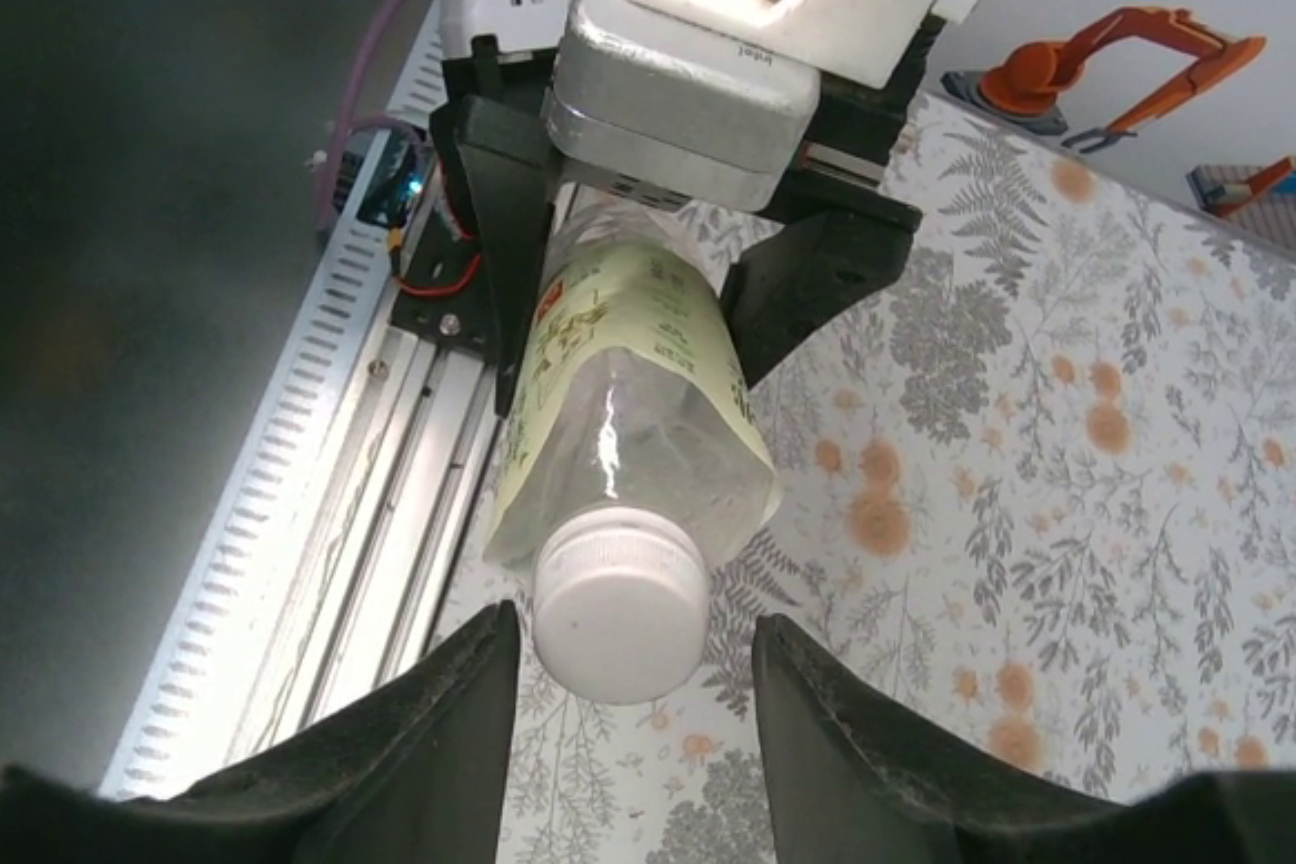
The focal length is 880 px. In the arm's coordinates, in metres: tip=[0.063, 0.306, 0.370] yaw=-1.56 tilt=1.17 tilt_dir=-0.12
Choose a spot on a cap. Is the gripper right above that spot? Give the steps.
Cap: pixel (621, 618)
Spot straight below the gripper: (634, 630)
Gap right in the picture ≈ -0.005 m
Gap up in the picture ≈ 0.001 m
Picture right, in the arm's axes = (cos(yaw), sin(yaw)) = (cos(-1.56), sin(-1.56)) = (0.011, -1.000)
Picture up, in the arm's axes = (-sin(yaw), cos(yaw)) = (1.000, 0.011)
Move = gap right × picture right + gap up × picture up = -0.005 × (0.011, -1.000) + 0.001 × (1.000, 0.011) = (0.001, 0.005) m
Goal = tip + move = (0.063, 0.306) + (0.001, 0.005) = (0.064, 0.311) m
Length of the move = √(0.001² + 0.005²) = 0.005 m
Lined up (within 0.02 m)? 0.005 < 0.02, so yes
